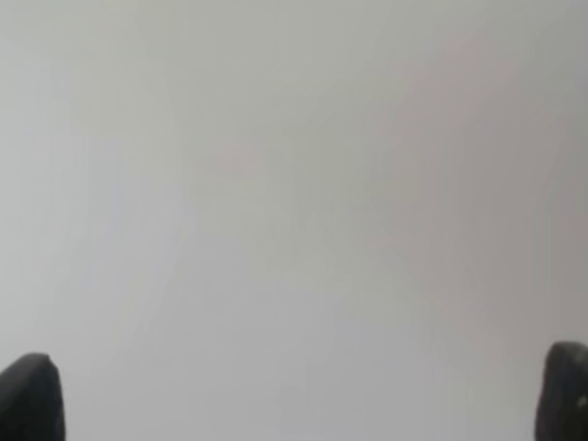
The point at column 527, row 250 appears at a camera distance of 0.25 meters.
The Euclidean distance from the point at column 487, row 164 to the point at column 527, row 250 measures 0.03 meters.
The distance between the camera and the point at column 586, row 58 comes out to 0.24 meters.
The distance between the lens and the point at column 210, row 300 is 0.25 meters.
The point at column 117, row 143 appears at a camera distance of 0.24 meters.
